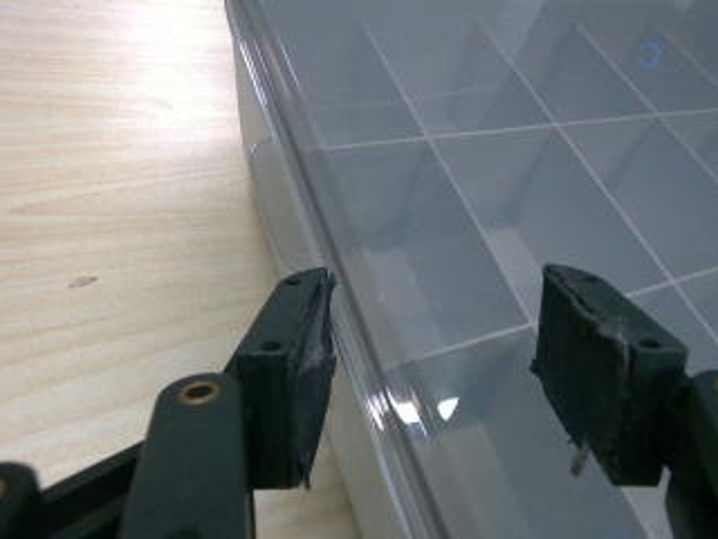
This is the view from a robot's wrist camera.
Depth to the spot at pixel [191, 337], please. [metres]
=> 0.182 metres
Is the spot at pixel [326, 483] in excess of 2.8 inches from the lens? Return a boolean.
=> true
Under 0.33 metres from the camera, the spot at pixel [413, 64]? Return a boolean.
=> true
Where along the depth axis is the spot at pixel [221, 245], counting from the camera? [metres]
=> 0.205 metres
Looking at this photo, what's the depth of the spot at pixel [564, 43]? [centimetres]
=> 21.5 centimetres
